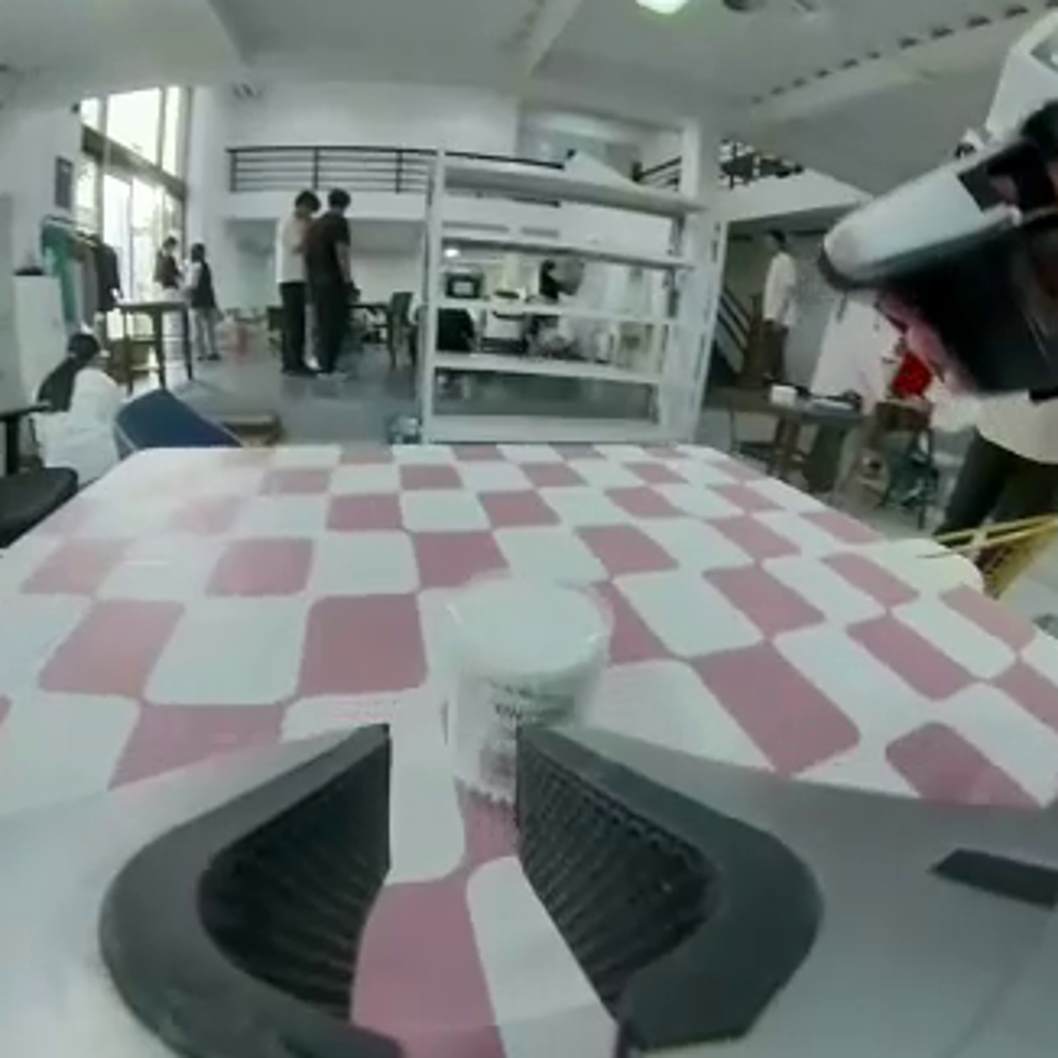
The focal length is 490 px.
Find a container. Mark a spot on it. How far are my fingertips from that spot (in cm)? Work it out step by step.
Where the fingertips would meet: at (499, 725), depth ≈ 11.0 cm
Container: at (520, 679), depth ≈ 14.5 cm
Forward = object depth − fingertip depth = 14.5 − 11.0 = 3.5 cm
Right of the fingertips ≈ 0.9 cm
Down from the fingertips ≈ 0.2 cm
Total distance = √(forward² + right² + down²) = √(3.5² + 0.9² + 0.2²) = 3.6 cm
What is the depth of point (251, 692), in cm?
21.4
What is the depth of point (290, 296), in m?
4.260
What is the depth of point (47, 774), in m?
0.149
